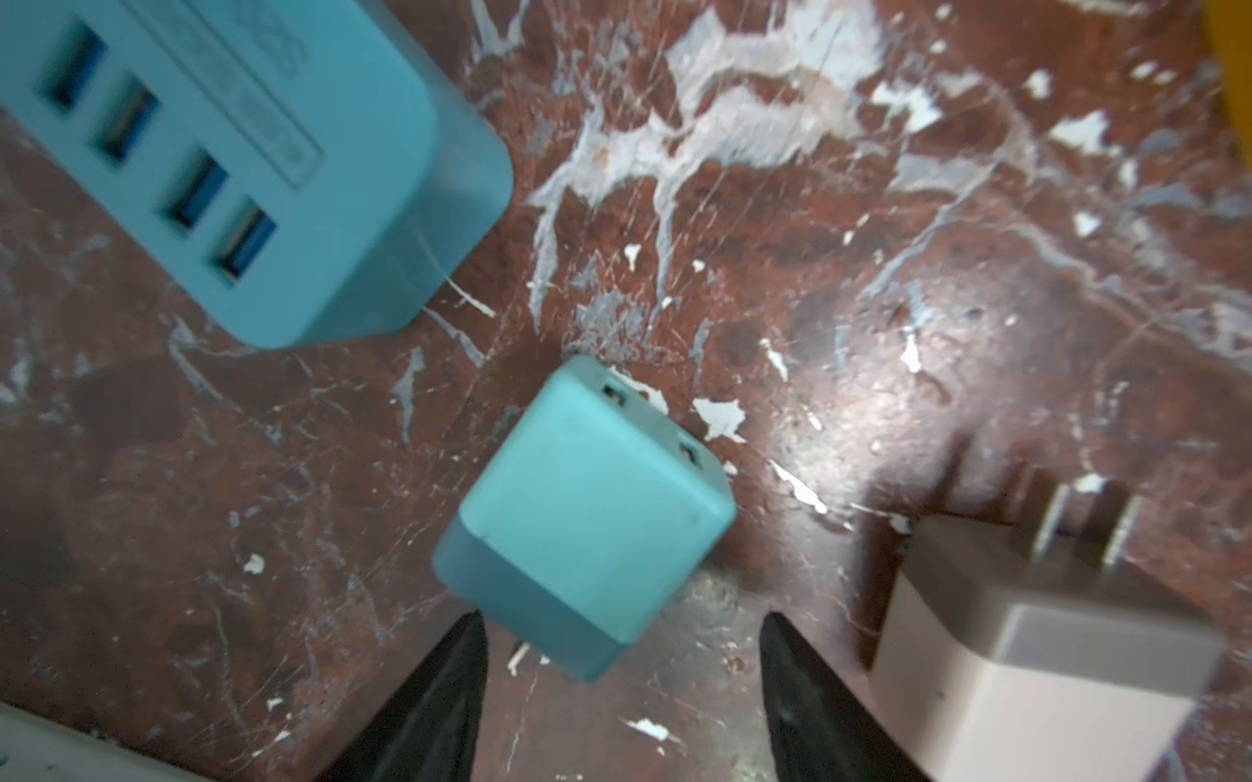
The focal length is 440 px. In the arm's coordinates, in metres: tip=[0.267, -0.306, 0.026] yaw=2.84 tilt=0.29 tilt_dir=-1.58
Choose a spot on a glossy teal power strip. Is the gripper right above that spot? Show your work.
Glossy teal power strip: at (271, 137)
Going straight down, the gripper lands at: (624, 636)
Offset right in the image: about -0.050 m
Offset up in the image: about 0.089 m
Image right, in the arm's axes = (cos(yaw), sin(yaw)) = (cos(2.84), sin(2.84)) = (-0.955, 0.297)
Image up, in the arm's axes = (-sin(yaw), cos(yaw)) = (-0.297, -0.955)
Move = offset right * image right + offset up * image up = -0.050 * (-0.955, 0.297) + 0.089 * (-0.297, -0.955) = (0.021, -0.100) m
Target = tip + move = (0.267, -0.306) + (0.021, -0.100) = (0.288, -0.406) m
Length of the move = sqrt(0.021^2 + (-0.100)^2) = 0.102 m
Lined up (within 0.02 m)? 0.102 >= 0.02, so no
